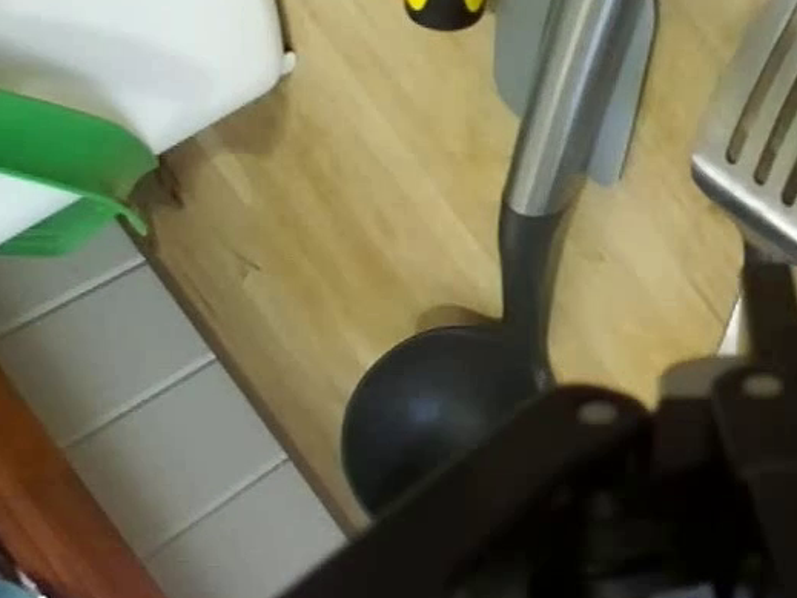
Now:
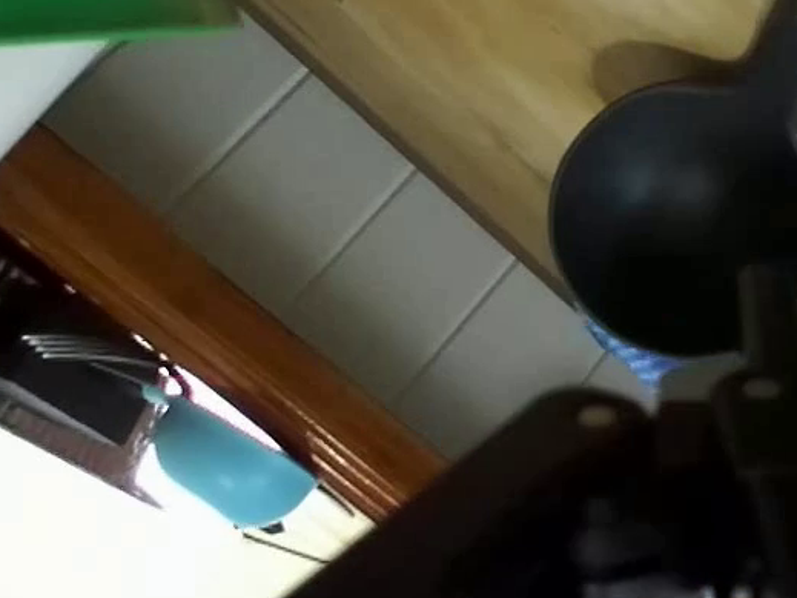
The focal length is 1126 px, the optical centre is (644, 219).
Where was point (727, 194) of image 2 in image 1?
[488, 423]
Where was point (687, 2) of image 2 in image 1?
[474, 269]
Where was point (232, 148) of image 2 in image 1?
[128, 411]
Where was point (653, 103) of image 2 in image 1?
[439, 344]
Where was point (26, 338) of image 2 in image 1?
out of view
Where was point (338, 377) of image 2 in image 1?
[153, 590]
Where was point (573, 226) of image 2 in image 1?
[363, 432]
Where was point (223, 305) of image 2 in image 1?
[71, 504]
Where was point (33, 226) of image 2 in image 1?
out of view
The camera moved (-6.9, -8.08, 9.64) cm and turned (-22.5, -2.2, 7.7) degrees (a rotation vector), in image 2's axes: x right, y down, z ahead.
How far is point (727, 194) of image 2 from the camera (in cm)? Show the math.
In image 1: (488, 423)
Lens distortion: small
Corrected for the turn = (488, 423) rotated by (22.5, 2.2, -7.7) degrees = (530, -7)
Disparity in y = -7 − 194 = -201 px
Pixels from centre = -7 − 219 = -226 px
Depth = (focal length × move down − pixels from centre × move ahead) ÷ disparity = (1126 × (-8.08) − (-226) × 9.64) ÷ (-201) = (-9098.08 − (-2178.64)) ÷ (-201) = -6919.44 ÷ (-201) = 34.4 cm
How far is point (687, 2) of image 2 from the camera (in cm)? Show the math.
In image 1: (474, 269)
Lens distortion: small
Corrected for the turn = (474, 269) rotated by (22.5, 2.2, -7.7) degrees = (487, -166)
Disparity in x = 487 − 687 = -200 px
Pixels from centre = 487 − 644 = -157 px
Depth = (focal length × move right − pixels from centre × move ahead) ÷ disparity = (1126 × (-6.9) − (-157) × 9.64) ÷ (-200) = (-7769.4 − (-1513.48)) ÷ (-200) = -6255.92 ÷ (-200) = 31.3 cm
